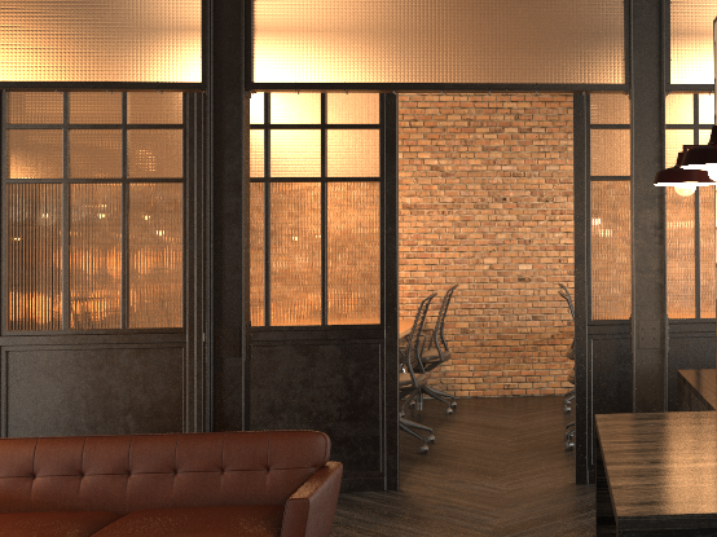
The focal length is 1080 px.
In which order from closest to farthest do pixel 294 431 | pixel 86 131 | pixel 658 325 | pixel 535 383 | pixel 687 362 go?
pixel 294 431, pixel 658 325, pixel 687 362, pixel 86 131, pixel 535 383

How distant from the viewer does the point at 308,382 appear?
253 inches

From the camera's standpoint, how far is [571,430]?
795 cm

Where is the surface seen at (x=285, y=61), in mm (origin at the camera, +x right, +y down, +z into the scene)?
(-323, -978, 5343)

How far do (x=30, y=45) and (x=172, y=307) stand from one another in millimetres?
1668

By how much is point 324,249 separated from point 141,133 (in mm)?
1191

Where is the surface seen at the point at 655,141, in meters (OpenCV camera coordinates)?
(1.40, -0.61, 5.03)

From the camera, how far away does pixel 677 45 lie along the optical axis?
16.4 ft

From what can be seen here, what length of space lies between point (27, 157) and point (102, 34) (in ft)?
4.64

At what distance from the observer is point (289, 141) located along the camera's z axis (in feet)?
21.1

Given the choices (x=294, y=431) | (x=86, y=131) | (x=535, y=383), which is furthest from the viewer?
(x=535, y=383)

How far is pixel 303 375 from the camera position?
643cm

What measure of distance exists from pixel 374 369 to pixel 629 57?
2376mm

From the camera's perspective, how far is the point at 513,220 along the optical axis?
32.5 feet

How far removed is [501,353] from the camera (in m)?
9.93

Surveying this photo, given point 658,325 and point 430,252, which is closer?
point 658,325

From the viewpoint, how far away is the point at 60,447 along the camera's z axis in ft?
15.8

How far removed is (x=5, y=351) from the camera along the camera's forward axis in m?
6.71

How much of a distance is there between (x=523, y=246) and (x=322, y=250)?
3860mm

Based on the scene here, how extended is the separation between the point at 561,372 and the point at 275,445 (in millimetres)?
5605

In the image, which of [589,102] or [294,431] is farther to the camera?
[589,102]

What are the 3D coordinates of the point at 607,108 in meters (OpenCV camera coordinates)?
(1.41, -0.93, 6.10)

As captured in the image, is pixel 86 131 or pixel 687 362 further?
pixel 86 131
